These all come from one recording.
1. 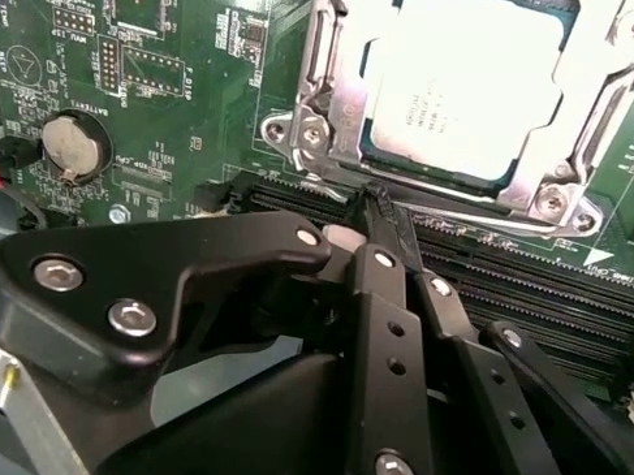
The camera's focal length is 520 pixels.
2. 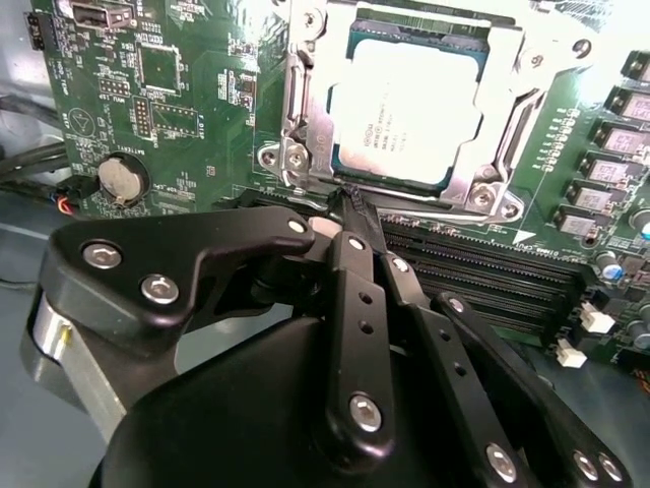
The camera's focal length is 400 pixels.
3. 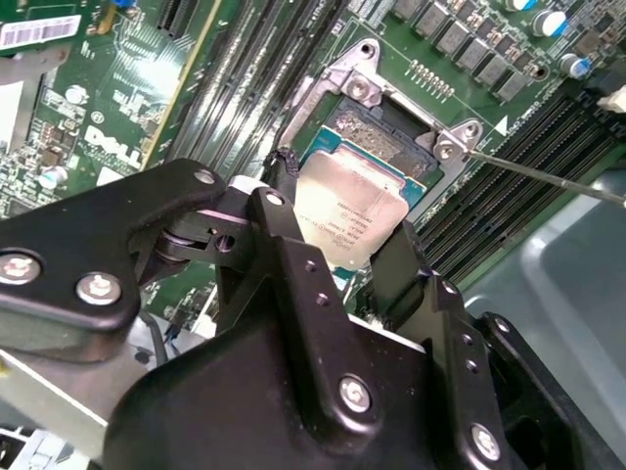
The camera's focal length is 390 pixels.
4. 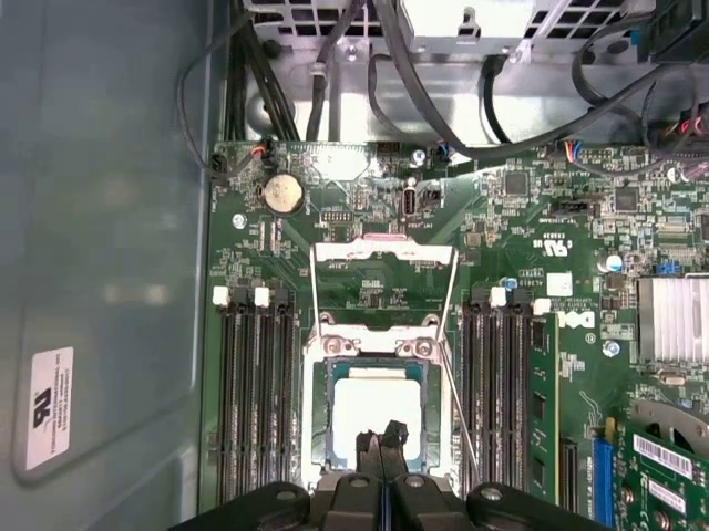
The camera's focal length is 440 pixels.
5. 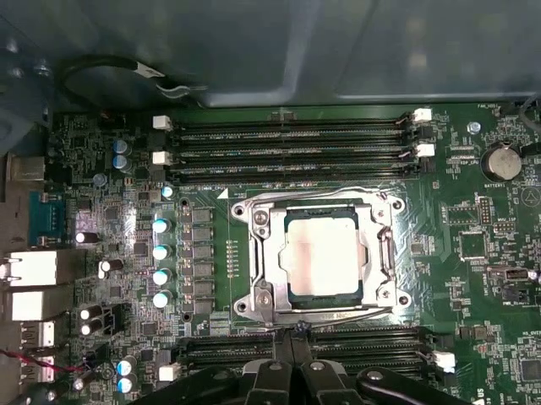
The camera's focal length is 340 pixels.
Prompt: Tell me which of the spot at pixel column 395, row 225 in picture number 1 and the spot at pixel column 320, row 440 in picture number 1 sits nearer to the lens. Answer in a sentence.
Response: It looks like the spot at pixel column 320, row 440 in picture number 1 is nearer.

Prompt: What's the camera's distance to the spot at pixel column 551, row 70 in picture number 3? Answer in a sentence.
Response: That's 0.153 m.

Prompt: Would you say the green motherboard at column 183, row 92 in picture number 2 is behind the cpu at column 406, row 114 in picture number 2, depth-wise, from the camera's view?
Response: yes

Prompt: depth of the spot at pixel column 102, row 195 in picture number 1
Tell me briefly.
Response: Estimated at 0.188 m.

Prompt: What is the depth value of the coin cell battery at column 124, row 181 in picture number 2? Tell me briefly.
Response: Estimated at 0.177 m.

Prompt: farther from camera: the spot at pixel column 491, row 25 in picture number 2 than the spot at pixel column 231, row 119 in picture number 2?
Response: no

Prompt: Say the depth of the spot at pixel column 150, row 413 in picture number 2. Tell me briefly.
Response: 0.058 m or so.

